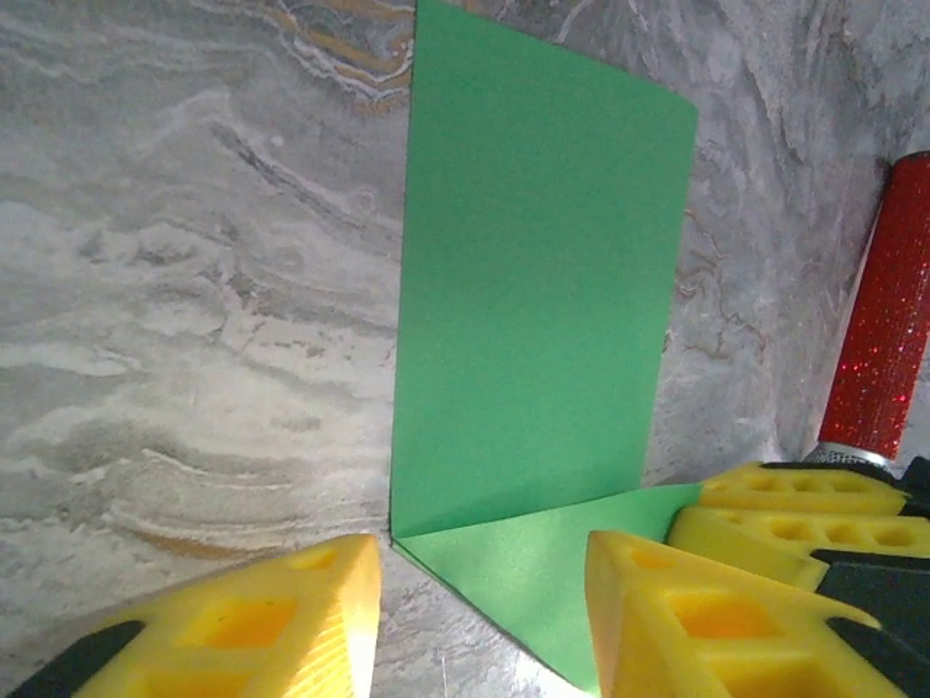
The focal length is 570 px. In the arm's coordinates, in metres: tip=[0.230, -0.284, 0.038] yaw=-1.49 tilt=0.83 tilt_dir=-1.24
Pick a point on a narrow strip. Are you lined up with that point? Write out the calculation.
Narrow strip: at (538, 278)
Where the gripper would land if it went straight down: (382, 507)
Gap right in the picture ~ 0.045 m
Gap up in the picture ~ 0.039 m
Picture right, in the arm's axes = (cos(yaw), sin(yaw)) = (cos(-1.49), sin(-1.49)) = (0.081, -0.997)
Picture up, in the arm's axes = (-sin(yaw), cos(yaw)) = (0.997, 0.081)
Move = gap right * picture right + gap up * picture up = 0.045 * (0.081, -0.997) + 0.039 * (0.997, 0.081) = (0.043, -0.042) m
Goal = tip + move = (0.230, -0.284) + (0.043, -0.042) = (0.273, -0.326) m
Length of the move = sqrt(0.043**2 + (-0.042)**2) = 0.060 m
Lined up (within 0.02 m)? 0.060 >= 0.02, so no
